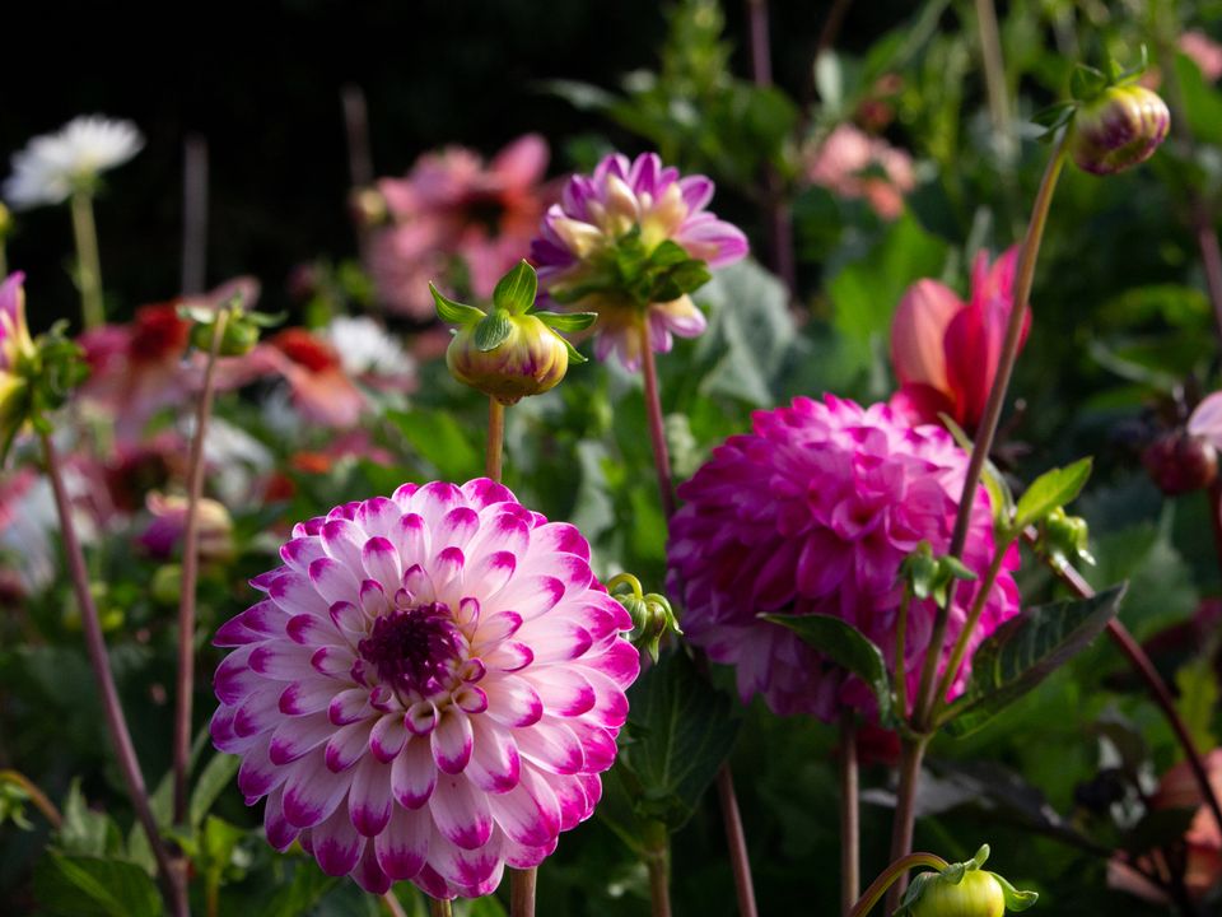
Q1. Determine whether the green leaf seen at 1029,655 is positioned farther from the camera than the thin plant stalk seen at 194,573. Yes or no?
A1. no

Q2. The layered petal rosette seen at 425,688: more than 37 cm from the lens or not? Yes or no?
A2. yes

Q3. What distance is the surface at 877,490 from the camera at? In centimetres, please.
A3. 56.0 cm

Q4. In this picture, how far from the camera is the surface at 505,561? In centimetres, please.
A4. 47.3 cm

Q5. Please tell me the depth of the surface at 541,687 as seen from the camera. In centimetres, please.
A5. 47.5 cm

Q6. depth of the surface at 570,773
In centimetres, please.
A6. 47.0 cm

